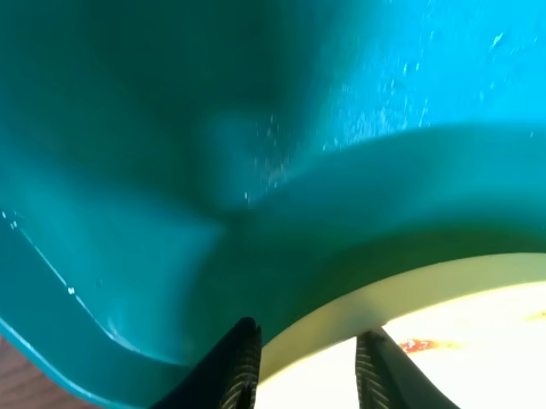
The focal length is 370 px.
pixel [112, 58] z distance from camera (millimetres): 87
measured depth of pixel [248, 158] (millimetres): 100
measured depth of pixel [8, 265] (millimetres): 113
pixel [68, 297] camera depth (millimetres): 128
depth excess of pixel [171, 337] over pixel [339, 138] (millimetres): 45
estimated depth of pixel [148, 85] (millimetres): 91
